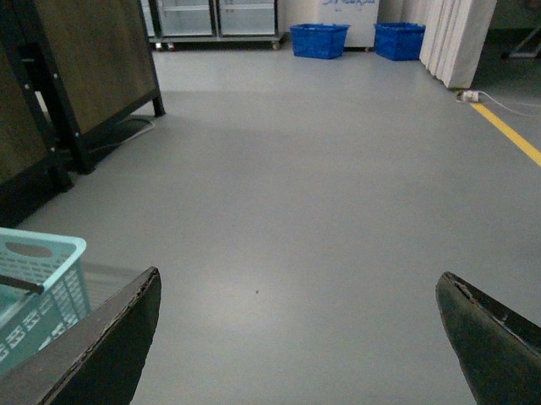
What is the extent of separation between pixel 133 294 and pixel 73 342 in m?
0.02

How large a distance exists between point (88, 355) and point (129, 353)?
16 mm

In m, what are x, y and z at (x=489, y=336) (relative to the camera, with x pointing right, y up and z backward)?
(0.051, -0.030, -0.078)

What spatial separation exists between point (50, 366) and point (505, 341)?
0.308ft

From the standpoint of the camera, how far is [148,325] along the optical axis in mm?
89

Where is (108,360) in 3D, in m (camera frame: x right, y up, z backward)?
(-0.035, -0.034, -0.073)

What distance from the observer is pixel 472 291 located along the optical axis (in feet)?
0.28

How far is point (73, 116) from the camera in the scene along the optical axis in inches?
45.42

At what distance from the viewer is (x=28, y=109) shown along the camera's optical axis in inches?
38.55

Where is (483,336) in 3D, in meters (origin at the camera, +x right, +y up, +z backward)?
(0.051, -0.031, -0.080)

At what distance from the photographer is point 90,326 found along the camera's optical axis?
7.3 centimetres

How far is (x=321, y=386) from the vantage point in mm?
559

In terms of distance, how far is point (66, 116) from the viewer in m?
1.12

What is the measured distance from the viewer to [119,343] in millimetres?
76

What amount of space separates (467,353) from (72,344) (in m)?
0.09

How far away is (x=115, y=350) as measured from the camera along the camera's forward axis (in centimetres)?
7.5
